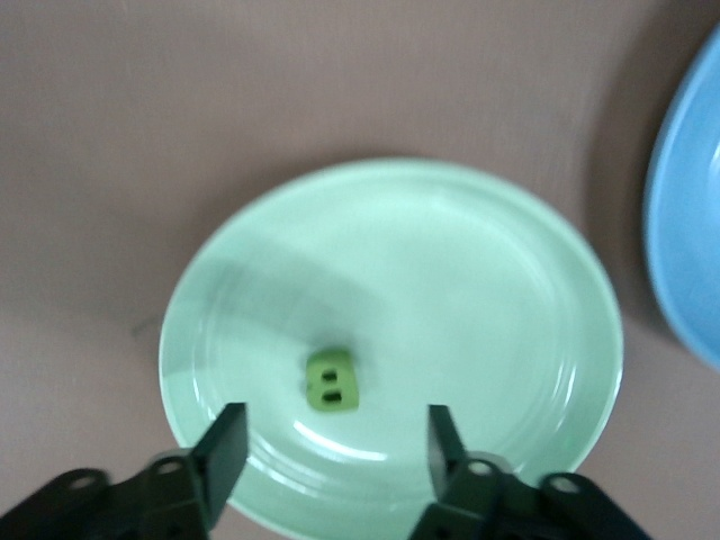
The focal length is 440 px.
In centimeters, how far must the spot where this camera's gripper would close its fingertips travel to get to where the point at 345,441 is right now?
6.8

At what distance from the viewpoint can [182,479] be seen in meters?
0.107

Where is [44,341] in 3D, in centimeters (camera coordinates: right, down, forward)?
(-15.2, 3.2, 20.6)

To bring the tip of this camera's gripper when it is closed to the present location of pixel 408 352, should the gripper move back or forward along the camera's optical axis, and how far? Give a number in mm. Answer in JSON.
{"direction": "forward", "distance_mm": 43}

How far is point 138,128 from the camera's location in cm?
17.1

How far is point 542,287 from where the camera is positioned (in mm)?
187

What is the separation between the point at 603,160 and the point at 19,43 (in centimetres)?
22.9

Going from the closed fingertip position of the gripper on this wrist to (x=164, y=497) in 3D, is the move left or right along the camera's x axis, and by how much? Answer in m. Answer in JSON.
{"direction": "left", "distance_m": 0.034}

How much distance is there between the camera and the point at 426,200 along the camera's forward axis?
170 millimetres

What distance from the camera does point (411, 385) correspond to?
214 millimetres

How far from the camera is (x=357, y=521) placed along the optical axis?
232 millimetres

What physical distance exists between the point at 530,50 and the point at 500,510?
0.156m

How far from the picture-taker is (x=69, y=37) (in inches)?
6.27

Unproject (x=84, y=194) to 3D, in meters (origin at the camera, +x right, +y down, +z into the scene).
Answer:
(-0.116, -0.034, 0.180)

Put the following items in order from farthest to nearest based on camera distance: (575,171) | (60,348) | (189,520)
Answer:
(60,348) → (575,171) → (189,520)

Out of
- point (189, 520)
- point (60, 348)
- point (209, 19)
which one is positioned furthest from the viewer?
point (60, 348)

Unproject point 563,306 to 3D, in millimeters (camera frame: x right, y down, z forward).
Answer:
(86, 14, 188)

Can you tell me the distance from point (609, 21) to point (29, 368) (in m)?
0.294

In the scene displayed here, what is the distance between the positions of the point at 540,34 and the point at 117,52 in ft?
0.518

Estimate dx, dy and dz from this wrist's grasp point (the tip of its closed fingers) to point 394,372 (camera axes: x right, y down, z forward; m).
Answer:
(0.025, -0.015, 0.047)

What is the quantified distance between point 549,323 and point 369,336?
8.2 cm

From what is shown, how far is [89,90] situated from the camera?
6.52 inches

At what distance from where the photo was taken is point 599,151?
177 mm

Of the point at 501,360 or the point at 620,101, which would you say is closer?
the point at 620,101

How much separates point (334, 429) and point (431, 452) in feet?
0.290

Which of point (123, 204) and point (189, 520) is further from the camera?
point (123, 204)

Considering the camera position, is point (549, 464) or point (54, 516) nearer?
point (54, 516)
